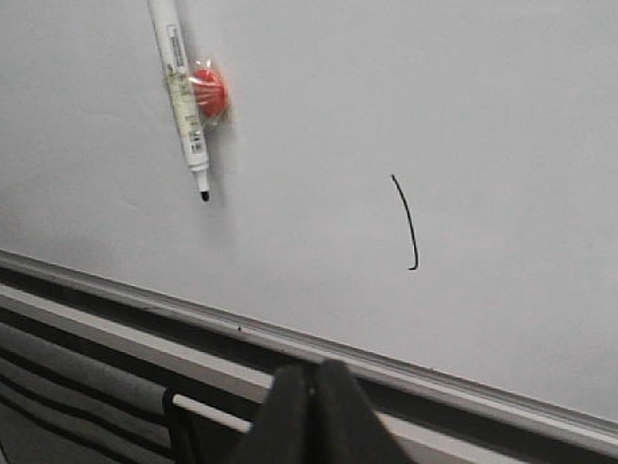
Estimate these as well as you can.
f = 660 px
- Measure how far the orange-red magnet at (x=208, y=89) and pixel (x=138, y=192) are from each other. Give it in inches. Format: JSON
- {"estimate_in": 5.2}
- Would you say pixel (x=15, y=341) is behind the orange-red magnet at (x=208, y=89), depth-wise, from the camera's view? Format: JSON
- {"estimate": true}
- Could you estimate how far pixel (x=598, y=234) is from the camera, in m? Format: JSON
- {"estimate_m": 0.301}
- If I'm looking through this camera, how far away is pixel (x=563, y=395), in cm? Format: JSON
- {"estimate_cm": 34.5}
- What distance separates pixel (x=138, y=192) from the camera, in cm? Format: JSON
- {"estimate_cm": 49.7}
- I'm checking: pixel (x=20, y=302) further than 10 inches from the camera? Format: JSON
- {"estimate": true}
